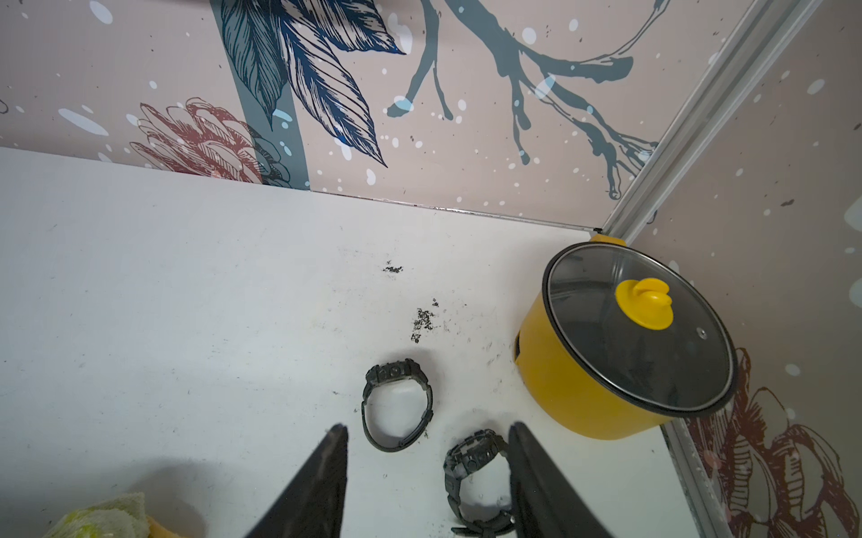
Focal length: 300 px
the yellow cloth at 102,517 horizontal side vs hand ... Left
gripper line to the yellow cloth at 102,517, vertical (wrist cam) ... Down 148 millimetres
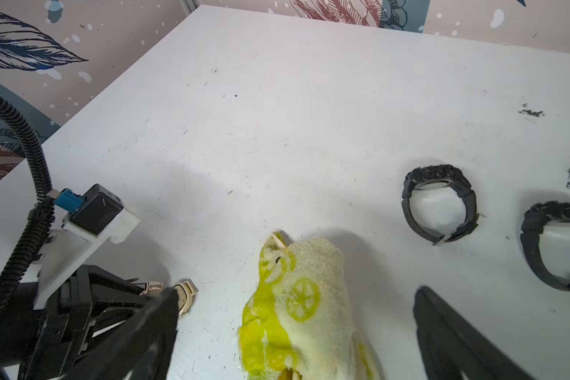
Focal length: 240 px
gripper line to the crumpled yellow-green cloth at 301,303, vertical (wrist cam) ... Down 94 millimetres
